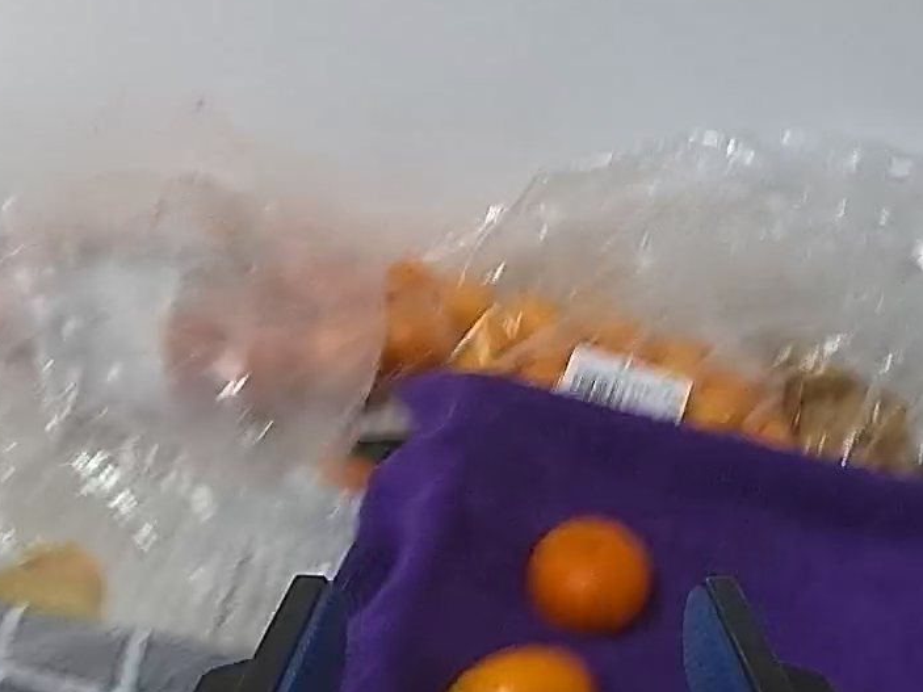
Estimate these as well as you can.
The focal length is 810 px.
1. What does the large orange at (590, 570) measure across? Reply in plain English.
About 1.6 in, judging by the image.
